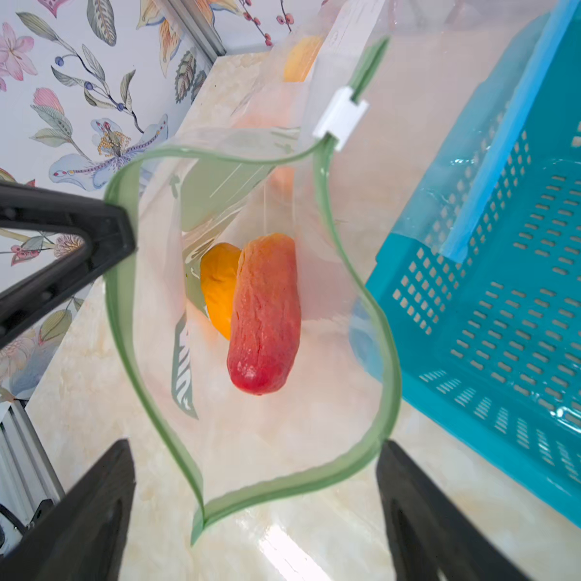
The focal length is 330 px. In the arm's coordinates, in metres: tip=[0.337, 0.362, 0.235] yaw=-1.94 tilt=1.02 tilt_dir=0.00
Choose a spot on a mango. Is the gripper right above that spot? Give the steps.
Mango: pixel (263, 312)
Spot straight below the gripper: (396, 458)
Gap right in the image ≈ -0.050 m
Gap up in the image ≈ 0.082 m
Image right, in the arm's axes = (cos(yaw), sin(yaw)) = (cos(-1.94), sin(-1.94)) = (-0.361, -0.933)
Image up, in the arm's axes = (-sin(yaw), cos(yaw)) = (0.933, -0.361)
Move = gap right * image right + gap up * image up = -0.050 * (-0.361, -0.933) + 0.082 * (0.933, -0.361) = (0.095, 0.017) m
New position = tip + move = (0.337, 0.362) + (0.095, 0.017) = (0.432, 0.379) m
Distance to move = sqrt(0.095^2 + 0.017^2) = 0.097 m
Lined up (within 0.02 m)? 0.097 >= 0.02, so no
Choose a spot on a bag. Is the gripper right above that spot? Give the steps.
Bag: pixel (259, 427)
Spot straight below the gripper: (396, 458)
Gap right in the image ≈ -0.129 m
Gap up in the image ≈ 0.023 m
Image right, in the arm's axes = (cos(yaw), sin(yaw)) = (cos(-1.94), sin(-1.94)) = (-0.361, -0.933)
Image up, in the arm's axes = (-sin(yaw), cos(yaw)) = (0.933, -0.361)
Move = gap right * image right + gap up * image up = -0.129 * (-0.361, -0.933) + 0.023 * (0.933, -0.361) = (0.068, 0.112) m
New position = tip + move = (0.337, 0.362) + (0.068, 0.112) = (0.405, 0.474) m
Distance to move = sqrt(0.068^2 + 0.112^2) = 0.131 m
Lined up (within 0.02 m)? 0.131 >= 0.02, so no
